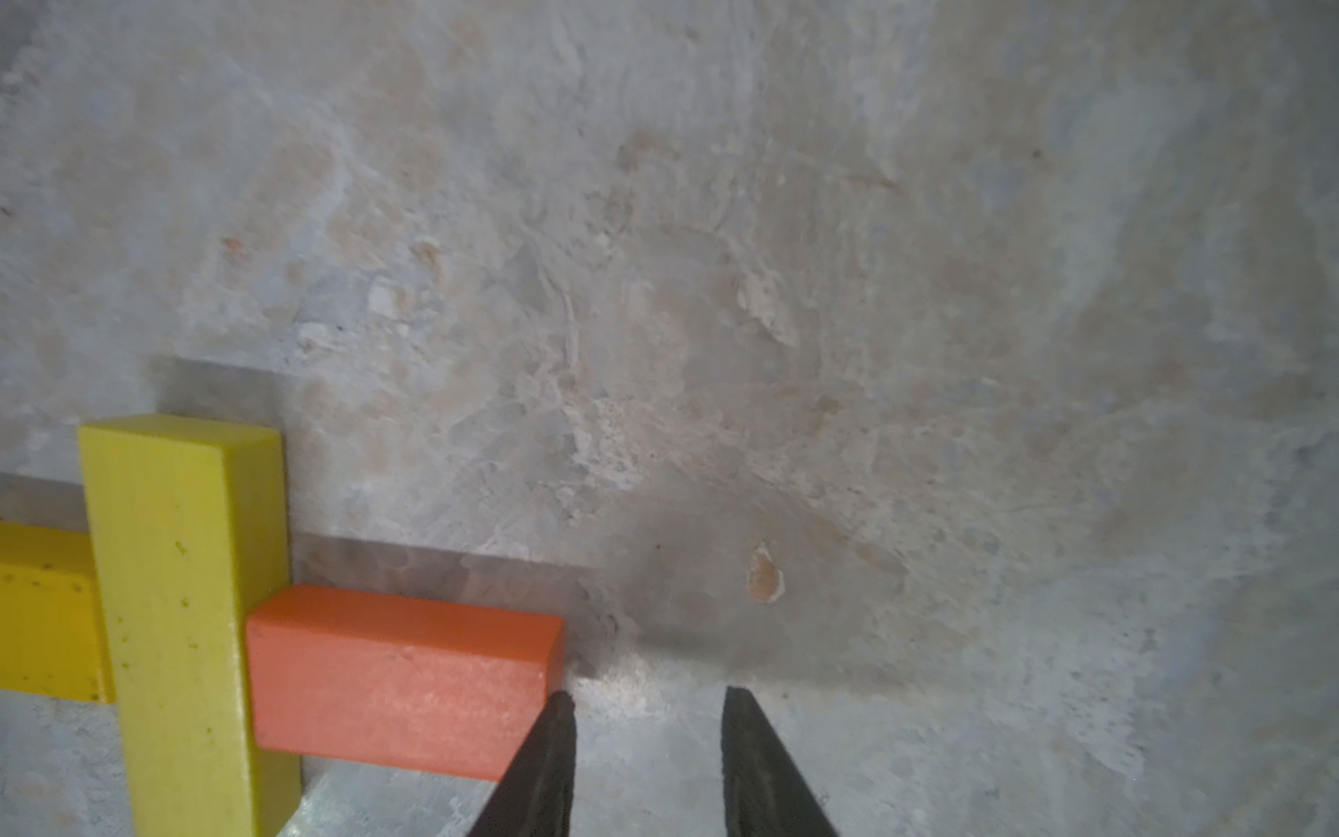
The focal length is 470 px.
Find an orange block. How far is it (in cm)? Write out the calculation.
Location: (397, 681)
Edge pixels: (249, 662), (544, 701)
Span in pixels = √((544 - 249)² + (701 - 662)²) = 298 px
Actual span ≈ 6.2 cm
Distance = focal length × actual span / span in pixels = 470 × 6.2 / 298 = 9.8 cm
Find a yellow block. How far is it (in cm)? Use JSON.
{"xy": [183, 480], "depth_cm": 8.9}
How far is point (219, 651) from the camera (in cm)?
9.6
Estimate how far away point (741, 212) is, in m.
0.087
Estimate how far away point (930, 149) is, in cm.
8.4
